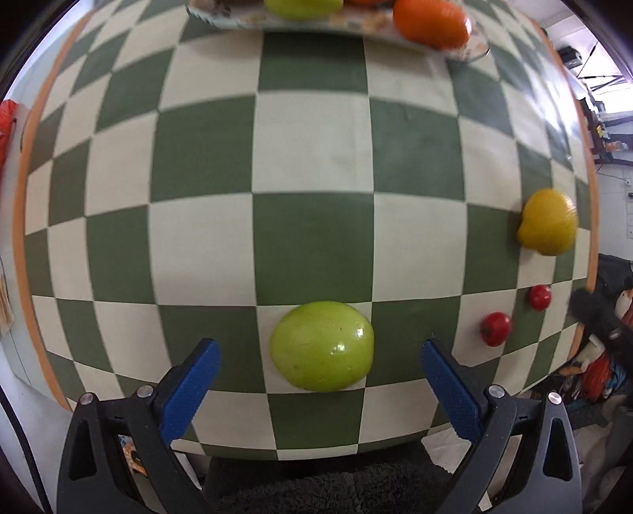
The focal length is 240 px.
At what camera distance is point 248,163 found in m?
0.132

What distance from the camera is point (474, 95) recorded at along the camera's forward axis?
5.26 inches

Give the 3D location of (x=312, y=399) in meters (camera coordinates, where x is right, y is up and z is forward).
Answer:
(-0.005, -0.098, 0.162)

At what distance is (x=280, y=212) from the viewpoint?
0.455 ft

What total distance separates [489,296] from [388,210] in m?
0.115

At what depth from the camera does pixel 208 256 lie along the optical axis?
139 millimetres

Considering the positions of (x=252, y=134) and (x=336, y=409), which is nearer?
(x=252, y=134)

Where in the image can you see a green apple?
(323, 346)

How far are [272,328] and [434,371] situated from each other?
0.328 ft

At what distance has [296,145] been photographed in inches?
5.22

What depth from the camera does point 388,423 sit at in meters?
0.173

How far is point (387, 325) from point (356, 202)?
0.271 feet

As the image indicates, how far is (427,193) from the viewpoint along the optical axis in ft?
0.473

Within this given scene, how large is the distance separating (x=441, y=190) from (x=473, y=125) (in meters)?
0.072

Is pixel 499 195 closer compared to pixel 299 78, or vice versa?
pixel 299 78

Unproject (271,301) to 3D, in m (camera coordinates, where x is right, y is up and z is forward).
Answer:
(-0.029, -0.020, 0.147)

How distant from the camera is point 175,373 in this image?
7.1cm

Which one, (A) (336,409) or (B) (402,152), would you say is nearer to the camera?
(B) (402,152)
